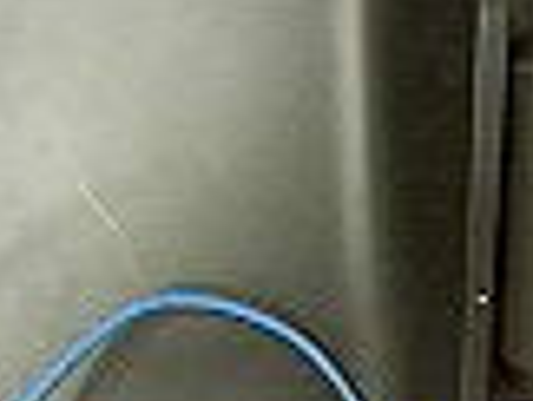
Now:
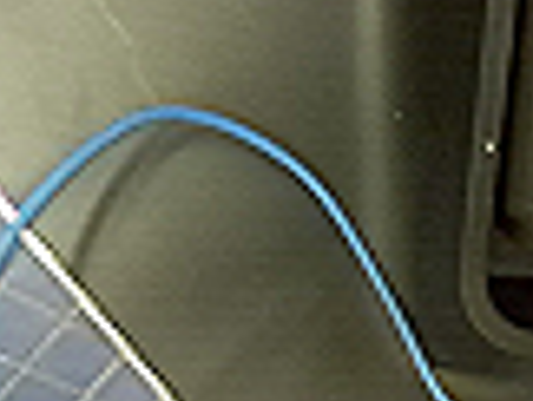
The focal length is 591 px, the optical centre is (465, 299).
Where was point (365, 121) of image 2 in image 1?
[356, 281]
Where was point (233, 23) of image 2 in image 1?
[223, 200]
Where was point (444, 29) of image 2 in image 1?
[431, 192]
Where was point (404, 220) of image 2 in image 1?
[400, 375]
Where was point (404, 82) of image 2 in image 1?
[394, 241]
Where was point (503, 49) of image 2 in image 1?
[490, 212]
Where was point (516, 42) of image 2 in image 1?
[503, 203]
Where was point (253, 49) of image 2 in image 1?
[243, 223]
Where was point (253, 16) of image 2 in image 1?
[242, 192]
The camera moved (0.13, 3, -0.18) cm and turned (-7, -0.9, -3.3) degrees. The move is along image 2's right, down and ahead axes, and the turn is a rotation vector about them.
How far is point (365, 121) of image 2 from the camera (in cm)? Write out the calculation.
In image 1: (356, 281)
Lens distortion: small
Without the rotation = (356, 281) rotated by (7, 0.9, 3.3) degrees = (368, 202)
Disparity in y = 202 - 121 = 81 px
Pixels from centre = 202 - 299 = -97 px
Depth = (focal length · move down - pixels from centre · move ahead) / disparity = (591 · 3 - (-97) · (-0.18)) / 81 = (1773 - 17.46) / 81 = 1755.54 / 81 = 21.7 cm
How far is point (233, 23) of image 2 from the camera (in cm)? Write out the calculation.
In image 1: (223, 200)
Lens distortion: small
Without the rotation = (223, 200) rotated by (7, 0.9, 3.3) degrees = (235, 111)
Disparity in y = 111 - 23 = 88 px
Pixels from centre = 111 - 299 = -188 px
Depth = (focal length · move down - pixels from centre · move ahead) / disparity = (591 · 3 - (-188) · (-0.18)) / 88 = (1773 - 33.84) / 88 = 1739.16 / 88 = 19.8 cm
